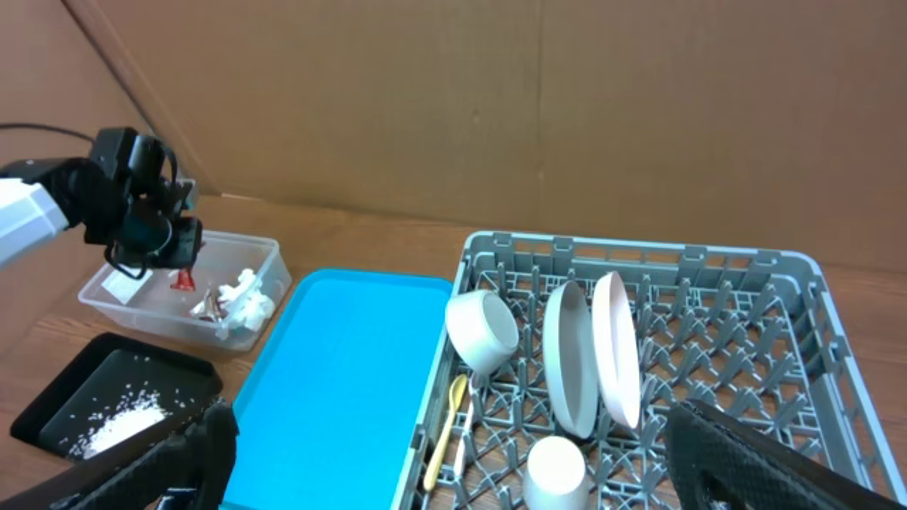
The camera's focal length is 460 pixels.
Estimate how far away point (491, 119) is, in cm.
72.5
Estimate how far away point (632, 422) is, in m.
0.52
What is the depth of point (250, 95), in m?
0.85
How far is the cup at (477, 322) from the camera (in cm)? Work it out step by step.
Real size ≈ 10.5 cm
Opposite edges: (459, 295), (504, 362)
Size in pixels = sqrt((504 - 459)^2 + (362 - 295)^2) = 81 px
Distance from the camera = focal length * real size / size in pixels = 460 * 10.5 / 81 = 59.6 cm
